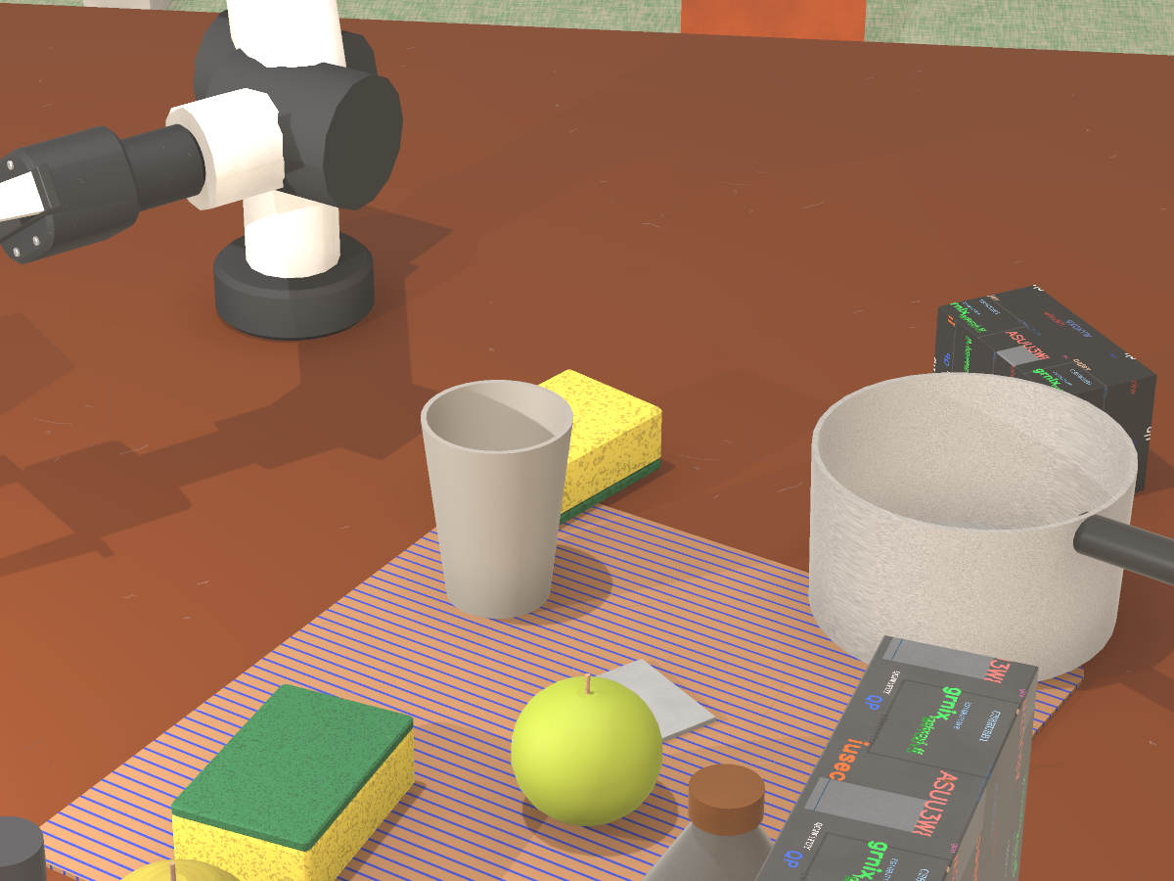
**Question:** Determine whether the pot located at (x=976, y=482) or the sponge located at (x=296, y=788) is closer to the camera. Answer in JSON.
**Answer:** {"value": "sponge"}

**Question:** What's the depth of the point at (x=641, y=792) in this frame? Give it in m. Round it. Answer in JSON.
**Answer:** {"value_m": 1.5}

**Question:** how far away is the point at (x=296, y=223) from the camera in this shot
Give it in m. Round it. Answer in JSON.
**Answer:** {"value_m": 1.9}

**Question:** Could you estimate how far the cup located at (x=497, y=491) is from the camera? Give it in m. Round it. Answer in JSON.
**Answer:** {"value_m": 1.6}

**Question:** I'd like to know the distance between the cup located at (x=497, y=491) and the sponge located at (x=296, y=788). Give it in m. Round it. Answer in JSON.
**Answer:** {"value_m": 0.2}

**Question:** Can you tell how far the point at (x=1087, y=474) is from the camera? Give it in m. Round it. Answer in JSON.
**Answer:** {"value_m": 1.7}

